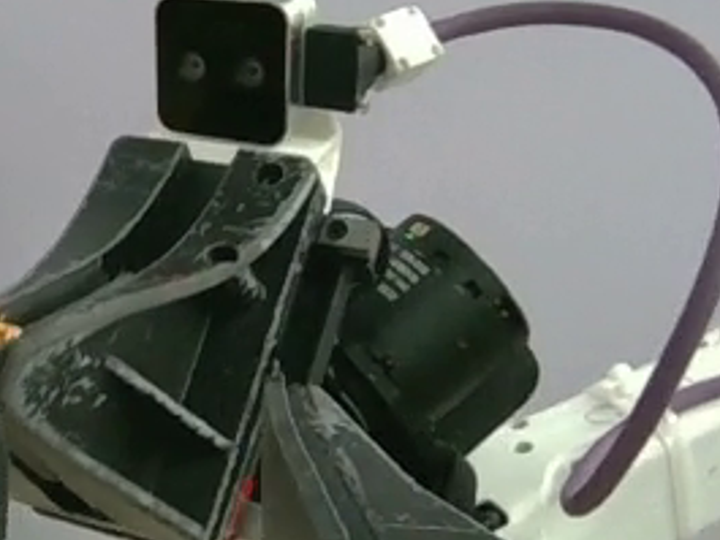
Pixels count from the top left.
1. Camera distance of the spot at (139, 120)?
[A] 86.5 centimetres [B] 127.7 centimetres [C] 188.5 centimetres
[A]
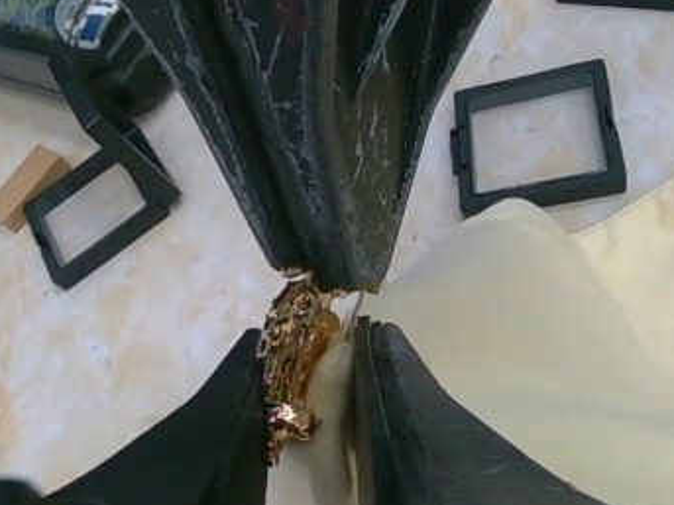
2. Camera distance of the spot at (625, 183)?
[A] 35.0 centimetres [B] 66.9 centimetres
[A]
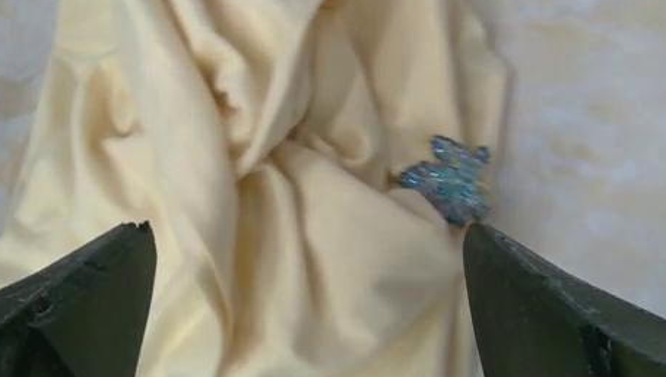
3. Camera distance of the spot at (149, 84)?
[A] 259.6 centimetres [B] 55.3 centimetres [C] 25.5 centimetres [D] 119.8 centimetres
[C]
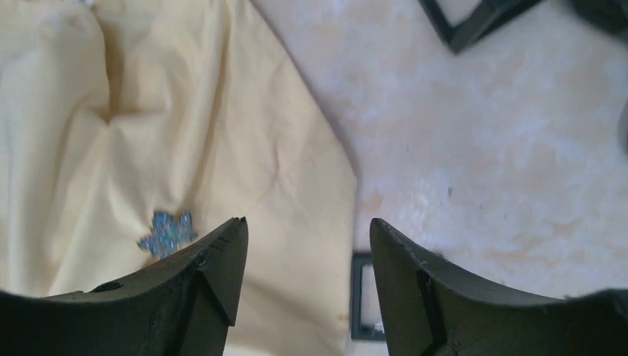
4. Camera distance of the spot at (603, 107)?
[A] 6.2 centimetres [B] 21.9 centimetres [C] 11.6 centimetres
[B]
